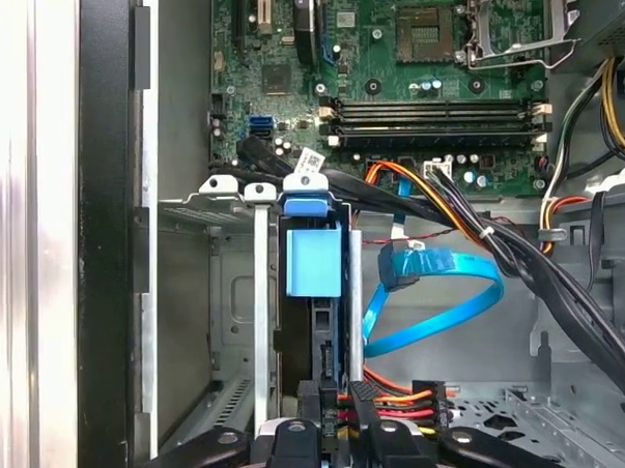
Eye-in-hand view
Looking through the camera, the point at (528, 115) is about 28.6 cm away.
The z-distance from the camera to the point at (494, 224) is 25.1 cm.
The estimated depth of the point at (373, 378) from the camera is 21.2 cm.
The z-distance from the camera to the point at (266, 108) is 30.5 cm.
